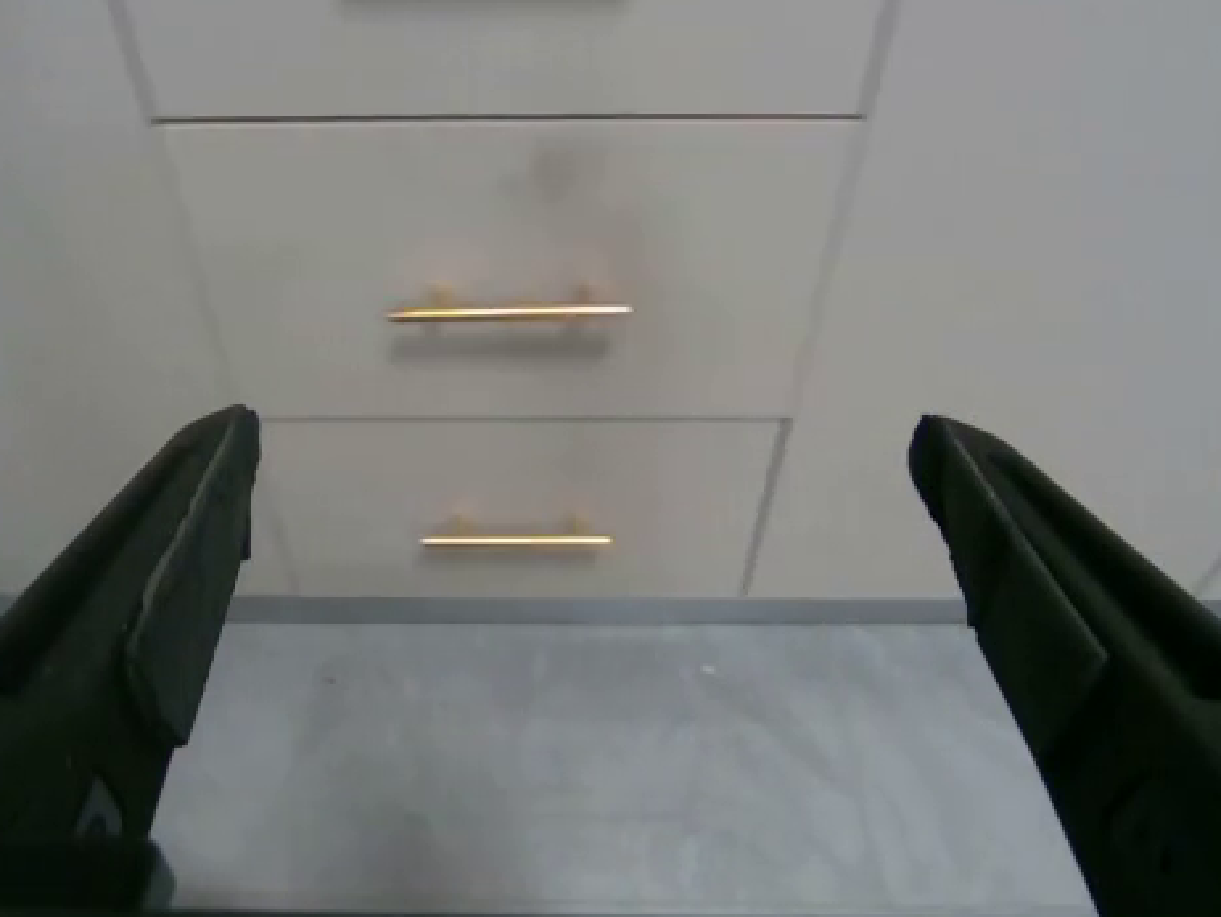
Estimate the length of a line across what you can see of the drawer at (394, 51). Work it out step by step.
True span ≈ 38.9 cm
Opposite edges: (138, 51), (868, 51)
Span in the image = 868 - 138 = 730 px
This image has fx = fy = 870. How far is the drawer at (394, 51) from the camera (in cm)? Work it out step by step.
Depth = focal length · true span / span in the image = 870 · 38.9 / 730 = 46.4 cm
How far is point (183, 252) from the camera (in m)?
0.550
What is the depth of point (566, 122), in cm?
48.5
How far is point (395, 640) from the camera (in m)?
0.845
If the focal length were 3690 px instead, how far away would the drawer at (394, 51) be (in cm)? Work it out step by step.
Depth = focal length · true span / span in the image = 3690 · 38.9 / 730 = 196.6 cm
